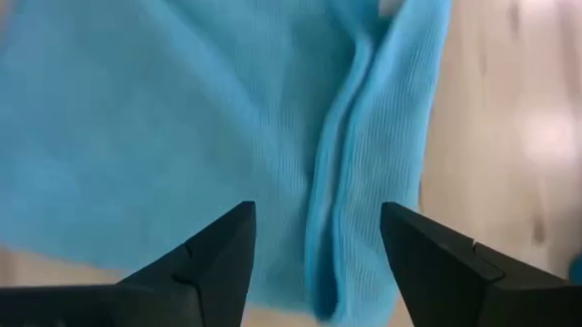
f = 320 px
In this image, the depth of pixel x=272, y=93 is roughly 18.9cm.
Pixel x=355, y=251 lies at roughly 17.6cm from the camera.
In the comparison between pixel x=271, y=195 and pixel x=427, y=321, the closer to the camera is pixel x=427, y=321.
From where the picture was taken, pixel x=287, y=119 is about 18.9cm away.
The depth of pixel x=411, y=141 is 18.9cm.
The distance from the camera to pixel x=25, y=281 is 16.4cm.
